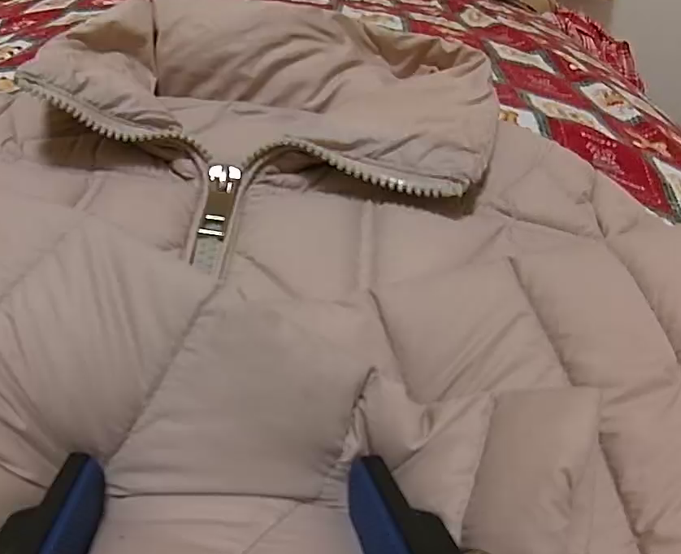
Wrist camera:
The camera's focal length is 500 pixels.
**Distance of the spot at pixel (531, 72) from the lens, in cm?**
50.1 cm

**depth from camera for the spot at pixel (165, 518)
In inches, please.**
3.3 in

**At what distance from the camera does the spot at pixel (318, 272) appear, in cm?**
15.1 cm

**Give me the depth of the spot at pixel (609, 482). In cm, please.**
9.6 cm

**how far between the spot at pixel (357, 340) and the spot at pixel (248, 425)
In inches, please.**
1.5 in

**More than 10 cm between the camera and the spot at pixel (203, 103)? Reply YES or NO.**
YES

